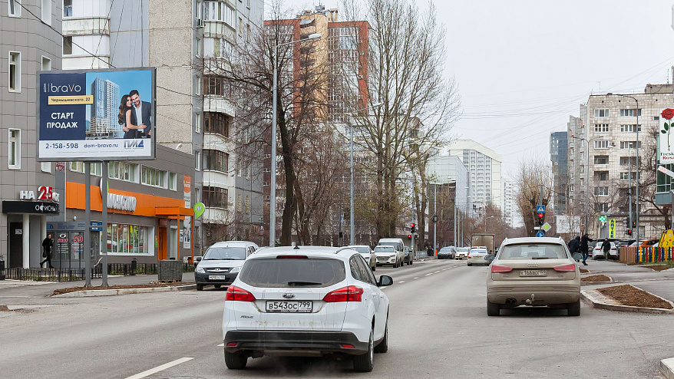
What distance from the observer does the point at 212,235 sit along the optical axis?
212ft

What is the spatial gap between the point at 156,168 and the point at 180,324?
38.8 meters

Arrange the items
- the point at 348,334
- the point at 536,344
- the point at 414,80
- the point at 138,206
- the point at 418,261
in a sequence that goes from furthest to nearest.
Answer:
the point at 418,261 > the point at 414,80 > the point at 138,206 > the point at 536,344 > the point at 348,334

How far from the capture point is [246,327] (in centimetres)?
895

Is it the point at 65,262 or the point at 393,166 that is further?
the point at 393,166

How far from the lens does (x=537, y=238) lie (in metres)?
16.8

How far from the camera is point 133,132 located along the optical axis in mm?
27625

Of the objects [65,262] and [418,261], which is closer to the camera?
[65,262]

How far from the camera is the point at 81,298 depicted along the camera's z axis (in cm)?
2398

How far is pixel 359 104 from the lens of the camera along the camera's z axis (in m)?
59.7

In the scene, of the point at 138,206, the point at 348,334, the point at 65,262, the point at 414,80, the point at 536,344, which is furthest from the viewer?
the point at 414,80

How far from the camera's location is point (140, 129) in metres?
27.7

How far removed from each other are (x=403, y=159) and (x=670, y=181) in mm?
18031

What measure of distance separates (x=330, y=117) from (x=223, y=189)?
16345 millimetres

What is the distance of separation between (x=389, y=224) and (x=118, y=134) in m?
39.3

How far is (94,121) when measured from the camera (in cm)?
2728

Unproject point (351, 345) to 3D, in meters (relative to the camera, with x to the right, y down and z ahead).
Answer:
(0.15, 1.62, 8.87)

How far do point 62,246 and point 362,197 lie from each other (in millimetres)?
37379

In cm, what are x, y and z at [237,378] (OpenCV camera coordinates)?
(-103, 197, 891)

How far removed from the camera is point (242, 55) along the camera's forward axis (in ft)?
143

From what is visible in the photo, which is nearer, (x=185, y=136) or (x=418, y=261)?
(x=185, y=136)

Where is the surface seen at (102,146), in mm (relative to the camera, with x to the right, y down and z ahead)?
(-7470, -1357, 27281)

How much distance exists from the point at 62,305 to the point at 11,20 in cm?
2234
